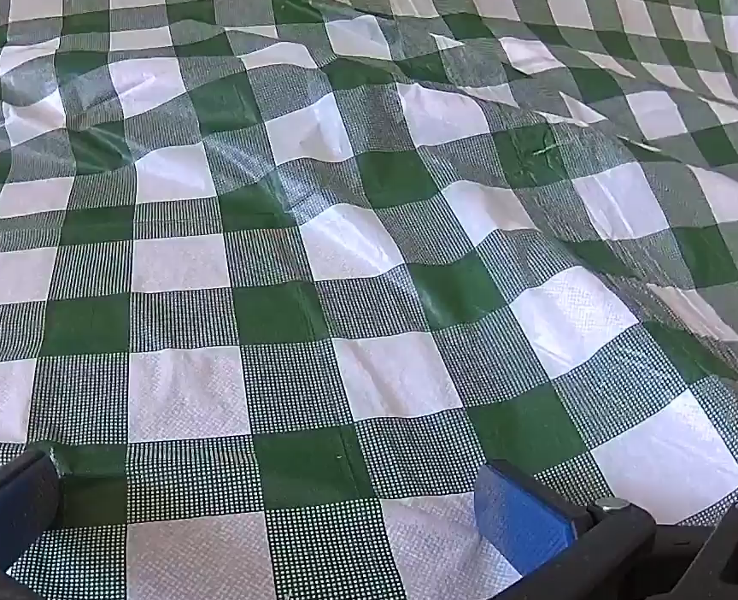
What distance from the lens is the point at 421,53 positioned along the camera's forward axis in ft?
0.90

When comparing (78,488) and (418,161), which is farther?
(418,161)

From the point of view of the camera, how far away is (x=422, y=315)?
6.48 inches

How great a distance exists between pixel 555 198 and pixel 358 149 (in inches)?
2.48

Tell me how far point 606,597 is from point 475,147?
0.504ft

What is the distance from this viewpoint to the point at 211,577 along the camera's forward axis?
0.11 meters

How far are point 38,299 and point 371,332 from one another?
0.309 ft

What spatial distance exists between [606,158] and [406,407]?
120 millimetres

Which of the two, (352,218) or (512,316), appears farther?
(352,218)

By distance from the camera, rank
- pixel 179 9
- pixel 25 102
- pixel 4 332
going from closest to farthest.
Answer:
1. pixel 4 332
2. pixel 25 102
3. pixel 179 9

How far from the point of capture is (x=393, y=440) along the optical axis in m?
0.14

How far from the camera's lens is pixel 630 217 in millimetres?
187

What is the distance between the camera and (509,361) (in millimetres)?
154

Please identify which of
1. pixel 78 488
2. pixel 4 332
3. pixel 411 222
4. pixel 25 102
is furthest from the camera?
pixel 25 102

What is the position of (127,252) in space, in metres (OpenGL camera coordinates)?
(-0.070, 0.014, -0.177)

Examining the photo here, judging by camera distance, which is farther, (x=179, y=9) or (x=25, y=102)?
(x=179, y=9)

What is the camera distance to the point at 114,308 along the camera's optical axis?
0.16 metres

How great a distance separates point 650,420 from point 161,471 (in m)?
0.11

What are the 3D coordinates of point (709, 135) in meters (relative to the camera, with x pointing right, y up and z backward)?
(0.177, 0.083, -0.288)

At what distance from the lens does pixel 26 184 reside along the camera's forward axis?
0.639 ft

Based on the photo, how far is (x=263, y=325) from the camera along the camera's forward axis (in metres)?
0.16

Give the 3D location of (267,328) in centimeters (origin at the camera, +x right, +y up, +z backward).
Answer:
(-2.6, -0.7, -16.1)

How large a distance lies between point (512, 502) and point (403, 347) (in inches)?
2.47
